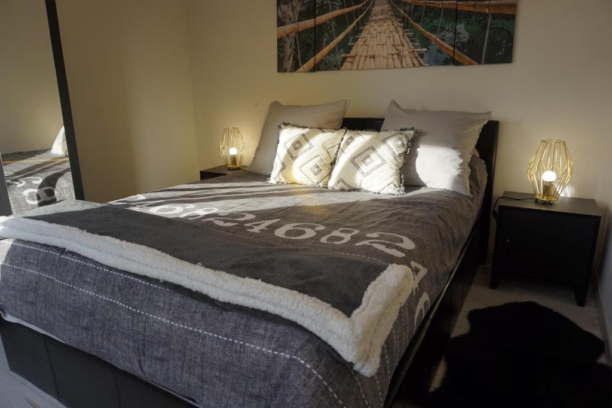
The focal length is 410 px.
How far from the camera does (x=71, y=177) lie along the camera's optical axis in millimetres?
2771

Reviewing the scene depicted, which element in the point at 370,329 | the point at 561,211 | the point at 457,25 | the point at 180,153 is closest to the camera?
the point at 370,329

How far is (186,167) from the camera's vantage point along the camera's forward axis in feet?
12.7

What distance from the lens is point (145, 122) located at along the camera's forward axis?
3.38 meters

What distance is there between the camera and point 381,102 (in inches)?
115

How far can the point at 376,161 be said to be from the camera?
222cm

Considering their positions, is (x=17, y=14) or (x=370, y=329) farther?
(x=17, y=14)

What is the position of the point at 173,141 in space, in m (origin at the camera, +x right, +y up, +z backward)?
(-1.18, 0.56, -3.68)

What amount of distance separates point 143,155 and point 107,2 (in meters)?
1.14

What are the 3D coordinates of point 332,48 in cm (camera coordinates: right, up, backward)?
(19, 114, -302)

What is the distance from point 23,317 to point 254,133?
244 cm

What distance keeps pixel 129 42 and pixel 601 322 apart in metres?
3.55

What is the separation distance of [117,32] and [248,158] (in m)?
1.39

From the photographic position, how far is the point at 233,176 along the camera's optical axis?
2.80 metres

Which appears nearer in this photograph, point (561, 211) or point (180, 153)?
point (561, 211)

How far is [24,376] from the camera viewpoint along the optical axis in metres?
1.66

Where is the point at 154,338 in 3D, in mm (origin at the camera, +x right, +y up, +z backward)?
(-396, -350, -1074)

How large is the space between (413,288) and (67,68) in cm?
275

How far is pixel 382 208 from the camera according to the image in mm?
1922

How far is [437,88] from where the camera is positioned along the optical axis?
2715 mm

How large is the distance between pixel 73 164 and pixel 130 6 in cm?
133

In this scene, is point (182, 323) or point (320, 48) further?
point (320, 48)

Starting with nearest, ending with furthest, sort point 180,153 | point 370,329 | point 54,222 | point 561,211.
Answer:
point 370,329 < point 54,222 < point 561,211 < point 180,153
